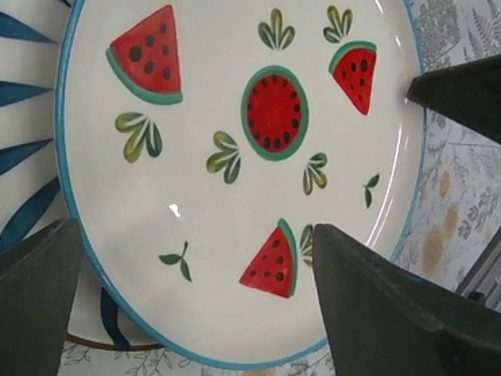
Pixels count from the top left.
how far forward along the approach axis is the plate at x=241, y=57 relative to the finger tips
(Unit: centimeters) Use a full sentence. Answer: Projected onto the approach axis, the distance from the fingertips to the plate at x=241, y=57 comes to 9.6 cm.
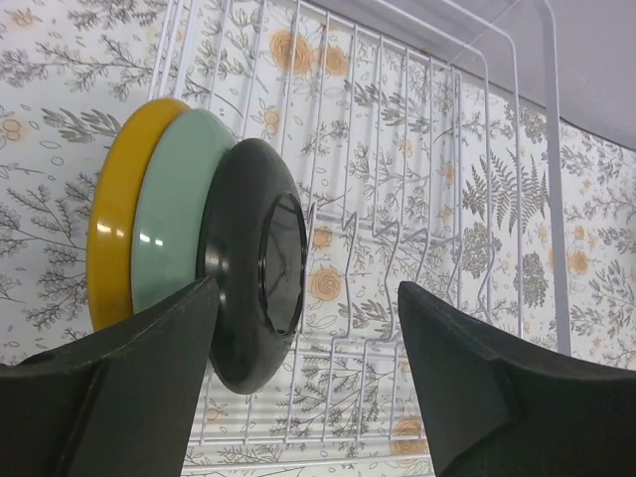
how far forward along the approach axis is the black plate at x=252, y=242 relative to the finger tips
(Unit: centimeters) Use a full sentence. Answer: Projected onto the approach axis, the distance from the fingertips to the black plate at x=252, y=242 comes to 2.4 cm.
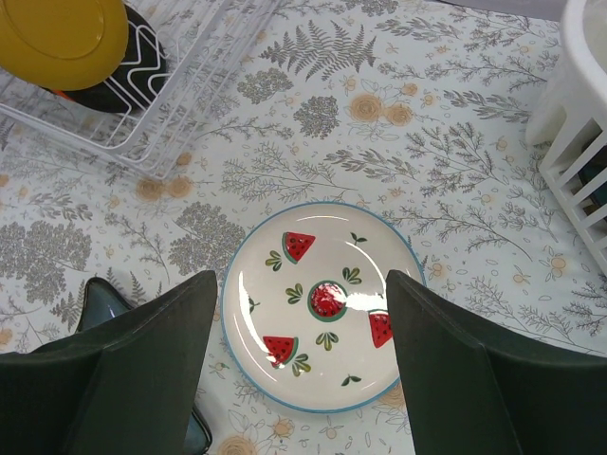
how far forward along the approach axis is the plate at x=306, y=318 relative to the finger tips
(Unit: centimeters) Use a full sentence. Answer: Projected onto the approach axis, the distance from the fingertips to the plate at x=306, y=318 comes to 9.4 cm.
